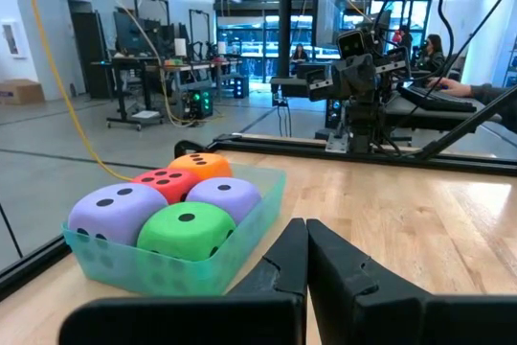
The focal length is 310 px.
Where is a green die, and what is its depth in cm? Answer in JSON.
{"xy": [185, 231], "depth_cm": 29.7}
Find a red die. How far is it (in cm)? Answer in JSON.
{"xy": [172, 181], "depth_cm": 39.5}
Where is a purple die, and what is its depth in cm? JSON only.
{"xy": [226, 192], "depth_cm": 37.6}
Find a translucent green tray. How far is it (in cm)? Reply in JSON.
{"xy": [145, 272], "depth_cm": 30.2}
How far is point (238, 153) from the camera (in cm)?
77.2
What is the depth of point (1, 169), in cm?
285.9
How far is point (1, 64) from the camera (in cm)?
496.2
